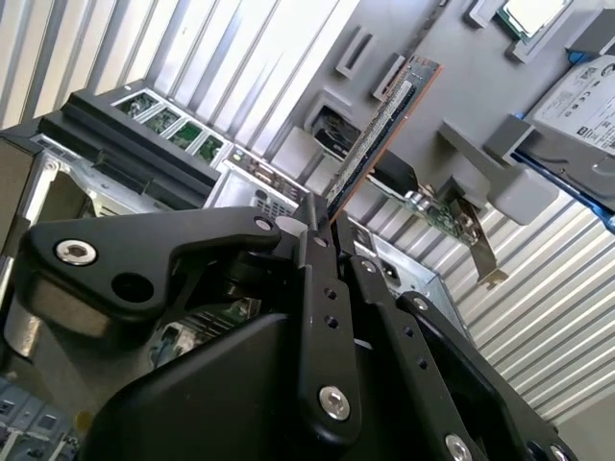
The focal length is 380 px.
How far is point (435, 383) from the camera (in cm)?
7.7
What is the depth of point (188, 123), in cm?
31.2
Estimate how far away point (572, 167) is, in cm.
25.9
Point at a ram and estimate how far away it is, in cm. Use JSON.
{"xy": [380, 130], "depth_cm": 13.2}
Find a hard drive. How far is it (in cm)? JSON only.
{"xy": [580, 95], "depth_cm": 28.1}
